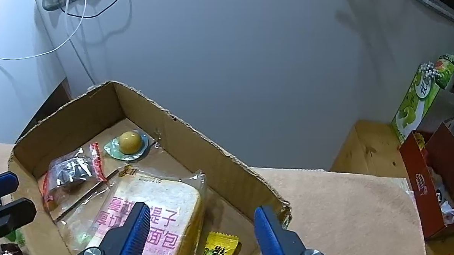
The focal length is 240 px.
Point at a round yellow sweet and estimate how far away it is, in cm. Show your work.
Pixel: (129, 141)
Opposite edges: (128, 131), (132, 154)
Size in the image = √((132 − 128)² + (154 − 131)²) = 23 px
Physical size ≈ 2.6 cm
Distance = focal length × physical size ÷ size in the image = 240 × 2.6 ÷ 23 = 27.1 cm
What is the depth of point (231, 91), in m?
0.637
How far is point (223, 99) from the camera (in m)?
0.664
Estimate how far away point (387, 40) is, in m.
0.401
